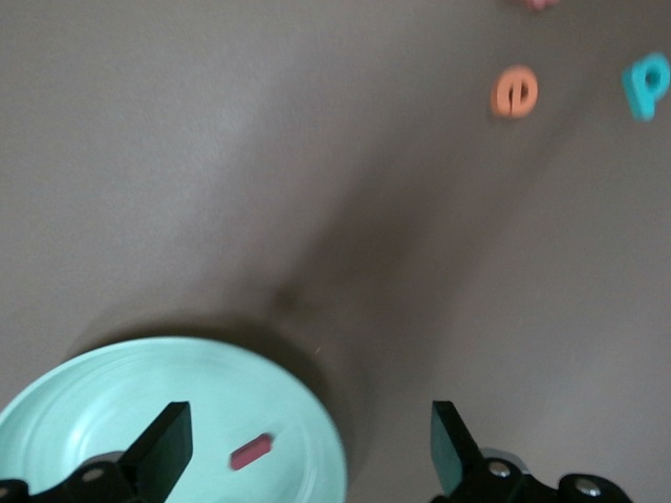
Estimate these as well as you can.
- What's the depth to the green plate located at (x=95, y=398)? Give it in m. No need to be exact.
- Depth: 0.23 m.
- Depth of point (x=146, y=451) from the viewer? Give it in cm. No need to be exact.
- Roughly 12 cm.
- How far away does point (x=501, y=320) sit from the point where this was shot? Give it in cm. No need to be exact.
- Looks like 27 cm.
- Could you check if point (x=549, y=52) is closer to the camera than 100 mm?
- no
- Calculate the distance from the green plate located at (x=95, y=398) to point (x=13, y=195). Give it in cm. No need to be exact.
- Around 12 cm, point to point.
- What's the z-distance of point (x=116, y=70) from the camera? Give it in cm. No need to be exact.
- Its depth is about 20 cm.
